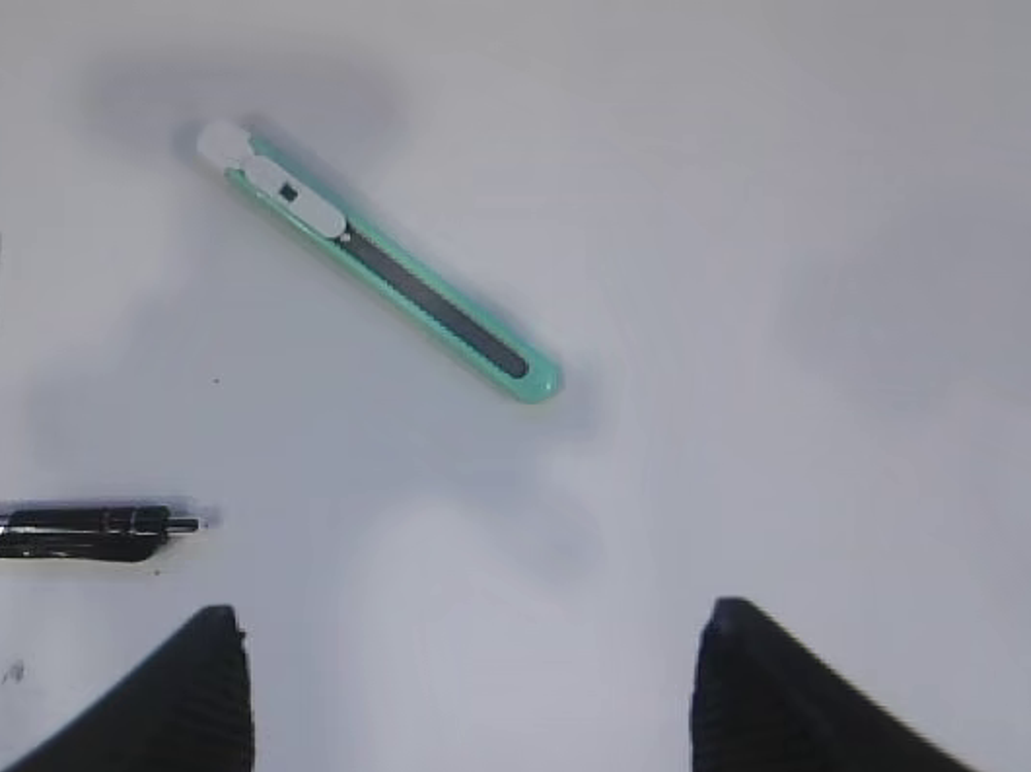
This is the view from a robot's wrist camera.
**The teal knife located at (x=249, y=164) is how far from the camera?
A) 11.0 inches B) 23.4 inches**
A

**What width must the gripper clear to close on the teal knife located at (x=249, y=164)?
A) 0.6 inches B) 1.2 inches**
A

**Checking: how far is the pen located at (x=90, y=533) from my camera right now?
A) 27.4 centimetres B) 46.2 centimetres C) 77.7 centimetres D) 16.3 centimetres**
A

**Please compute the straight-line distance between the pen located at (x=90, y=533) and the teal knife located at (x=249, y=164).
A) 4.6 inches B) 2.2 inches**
A

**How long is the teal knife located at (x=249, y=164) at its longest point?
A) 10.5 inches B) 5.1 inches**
B

